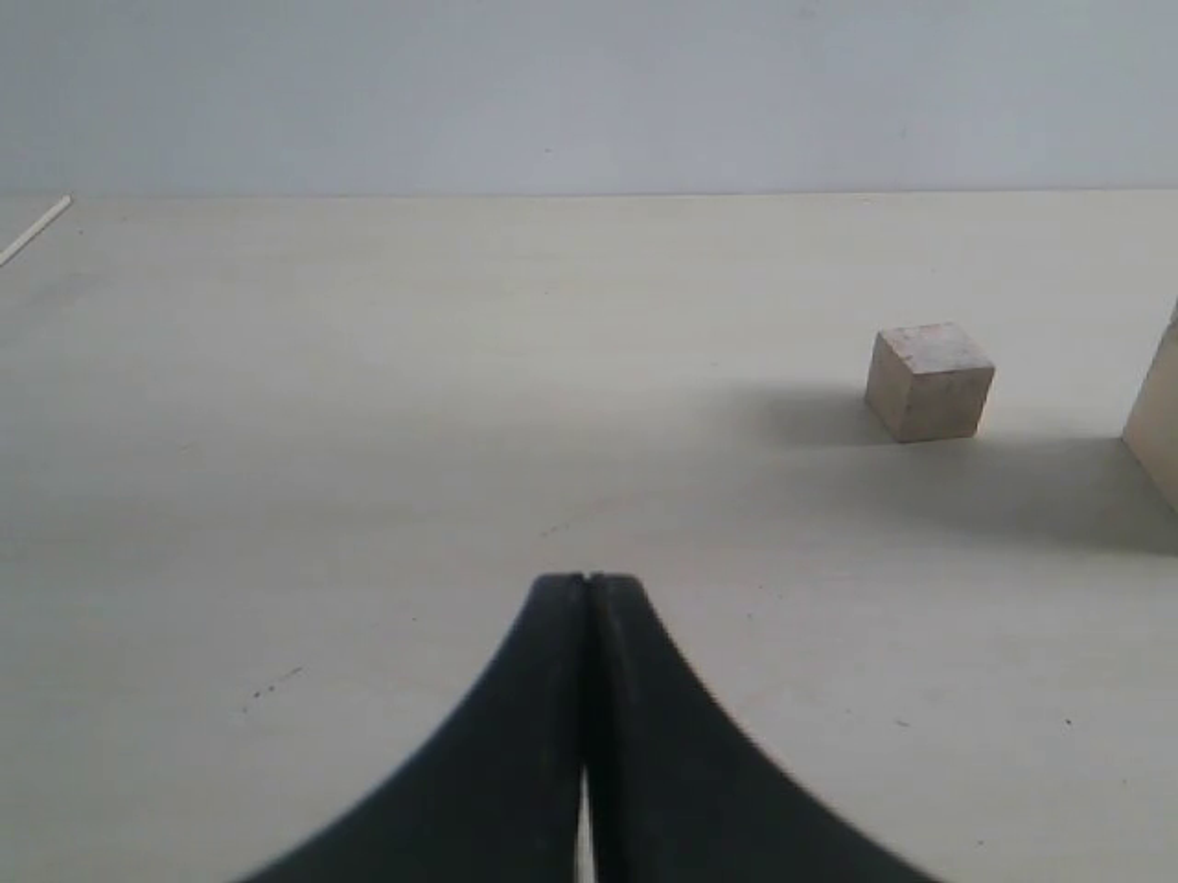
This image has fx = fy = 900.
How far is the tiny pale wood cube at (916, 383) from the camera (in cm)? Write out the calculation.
Actual size ≈ 5.7 cm
Endpoints: (867, 387), (991, 378)
Apparent size = √((991 − 867)² + (387 − 378)²) = 124 px
Depth = focal length × actual size / apparent size = 900 × 5.7 / 124 = 41.4 cm
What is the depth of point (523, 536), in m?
0.38
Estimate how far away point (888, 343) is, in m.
0.43
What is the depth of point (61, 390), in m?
0.47
